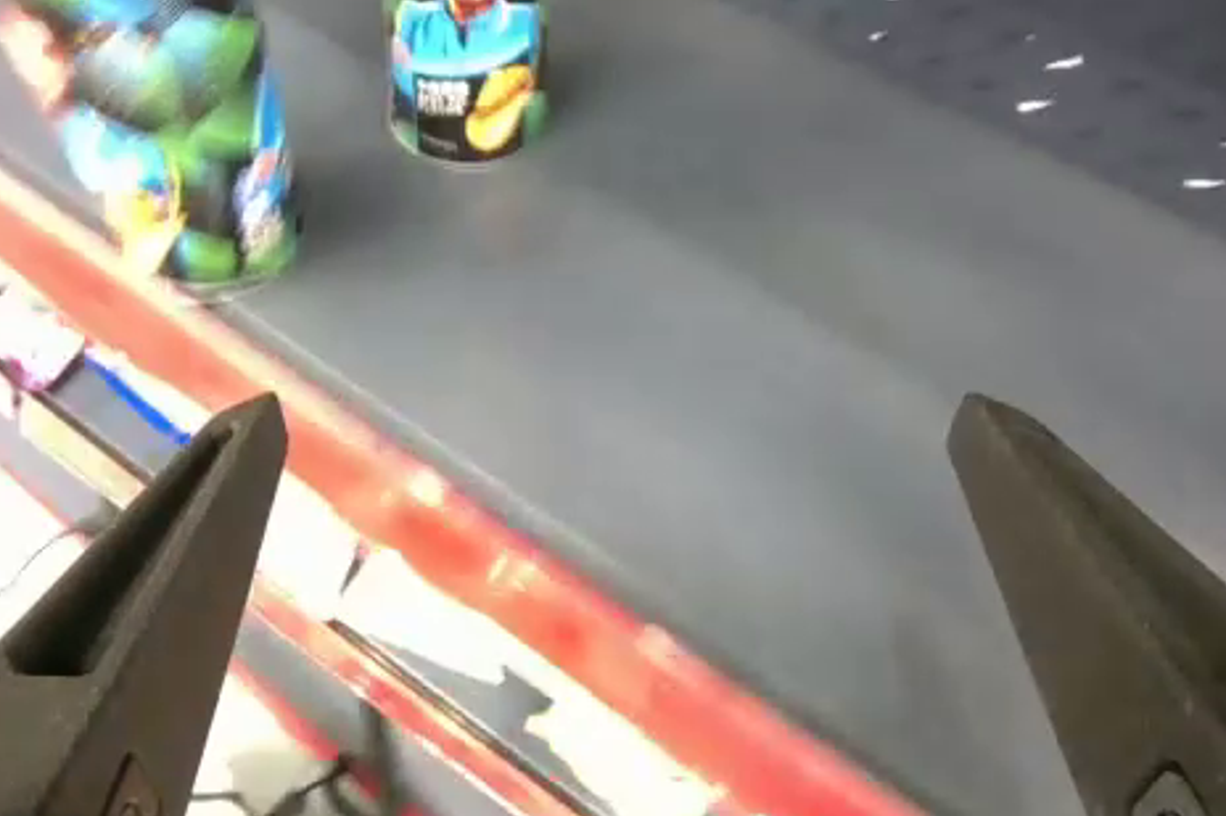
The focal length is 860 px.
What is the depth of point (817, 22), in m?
0.42
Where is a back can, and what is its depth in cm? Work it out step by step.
Position in the image: (471, 56)
Opposite edges: (388, 73), (539, 70)
Apparent size = √((539 - 388)² + (73 - 70)²) = 151 px
Real size ≈ 5.9 cm
Distance = focal length · real size / apparent size = 860 · 5.9 / 151 = 33.6 cm
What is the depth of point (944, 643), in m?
0.27
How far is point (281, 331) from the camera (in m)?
0.31
